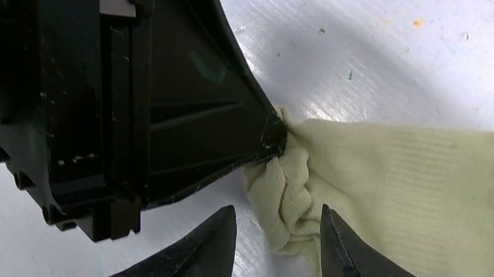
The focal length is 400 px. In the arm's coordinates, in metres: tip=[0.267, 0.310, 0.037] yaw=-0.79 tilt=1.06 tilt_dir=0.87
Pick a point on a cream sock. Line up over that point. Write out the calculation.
Cream sock: at (461, 206)
Where the gripper would land: (285, 220)
Offset right in the picture ≈ 0.071 m
Offset up in the picture ≈ 0.006 m
Picture right, in the arm's axes = (cos(yaw), sin(yaw)) = (cos(-0.79), sin(-0.79)) = (0.704, -0.710)
Picture up, in the arm's axes = (-sin(yaw), cos(yaw)) = (0.710, 0.704)
Move = offset right * picture right + offset up * picture up = 0.071 * (0.704, -0.710) + 0.006 * (0.710, 0.704) = (0.054, -0.046) m
New position = tip + move = (0.267, 0.310) + (0.054, -0.046) = (0.321, 0.264) m
Distance to move = sqrt(0.054^2 + (-0.046)^2) = 0.071 m
Lined up before the move (within 0.02 m)? 0.071 >= 0.02, so no
